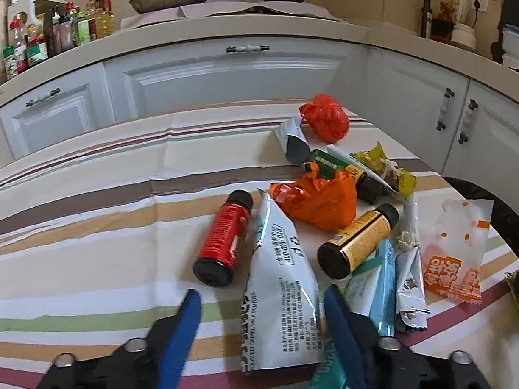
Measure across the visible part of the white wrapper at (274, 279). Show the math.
Physical size ≈ 3.3 cm
Endpoints: (247, 282), (314, 276)
Apparent size = √((314 - 247)² + (282 - 276)²) = 67 px
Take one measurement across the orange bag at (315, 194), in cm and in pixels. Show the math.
Physical size ≈ 5.8 cm
Endpoints: (274, 183), (356, 206)
Apparent size = √((356 - 274)² + (206 - 183)²) = 85 px
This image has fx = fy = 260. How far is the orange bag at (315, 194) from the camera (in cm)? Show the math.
Depth = focal length × physical size / apparent size = 260 × 5.8 / 85 = 17.7 cm
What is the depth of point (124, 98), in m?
0.58
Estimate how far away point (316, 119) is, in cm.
27.6
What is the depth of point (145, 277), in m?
0.15
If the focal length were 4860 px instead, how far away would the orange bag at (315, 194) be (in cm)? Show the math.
Depth = focal length × physical size / apparent size = 4860 × 5.8 / 85 = 331.6 cm
